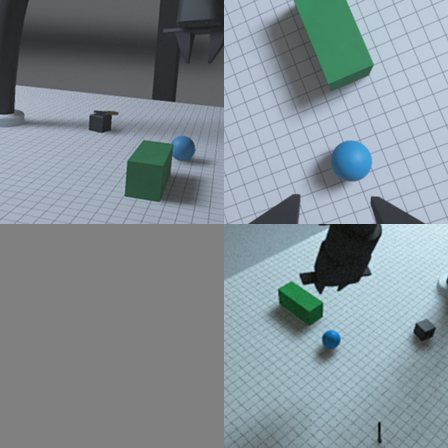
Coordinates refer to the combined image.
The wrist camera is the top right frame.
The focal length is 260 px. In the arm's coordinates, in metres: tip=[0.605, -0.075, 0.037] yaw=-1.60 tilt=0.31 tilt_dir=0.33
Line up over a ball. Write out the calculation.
Ball: at (351, 161)
Where the gripper would land: (339, 164)
Error right in the image ≈ 0.011 m
Error up in the image ≈ 0.004 m
Image right, in the arm's axes = (cos(yaw), sin(yaw)) = (cos(-1.60), sin(-1.60)) = (-0.029, -1.000)
Image up, in the arm's axes = (-sin(yaw), cos(yaw)) = (1.000, -0.029)
Move = error right × image right + error up × image up = 0.011 × (-0.029, -1.000) + 0.004 × (1.000, -0.029) = (0.004, -0.011) m
New position = tip + move = (0.605, -0.075) + (0.004, -0.011) = (0.609, -0.086) m
Length of the move = √(0.004² + (-0.011)²) = 0.012 m
Lined up already (within 0.02 m)? 0.012 < 0.02, so yes
